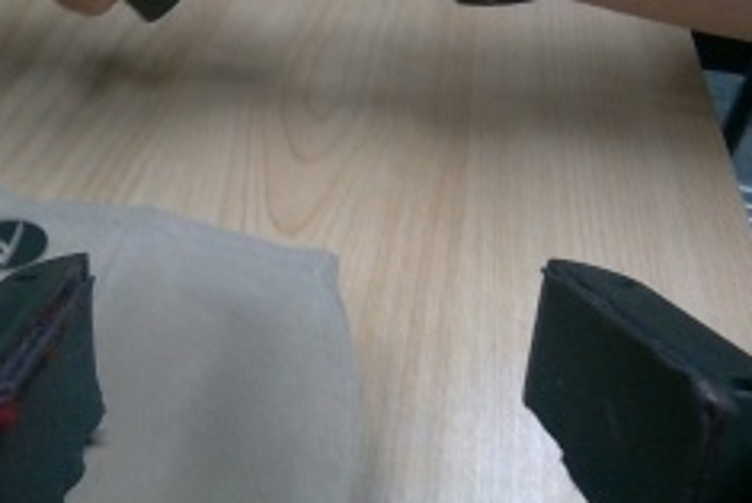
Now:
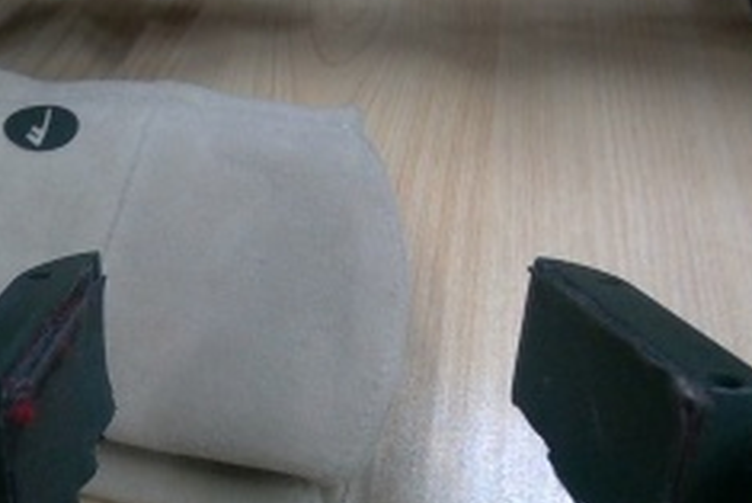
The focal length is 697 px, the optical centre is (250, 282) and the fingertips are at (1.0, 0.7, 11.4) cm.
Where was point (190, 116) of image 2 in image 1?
[161, 246]
